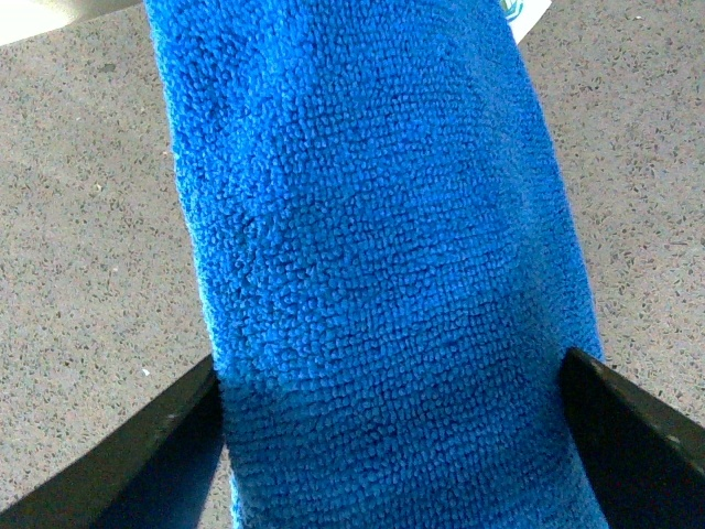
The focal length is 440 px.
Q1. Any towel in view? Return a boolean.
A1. true

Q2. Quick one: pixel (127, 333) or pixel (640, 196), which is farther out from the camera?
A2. Between pixel (640, 196) and pixel (127, 333), the object deeper in the scene is pixel (127, 333).

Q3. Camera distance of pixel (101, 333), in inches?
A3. The depth of pixel (101, 333) is 10.8 inches.

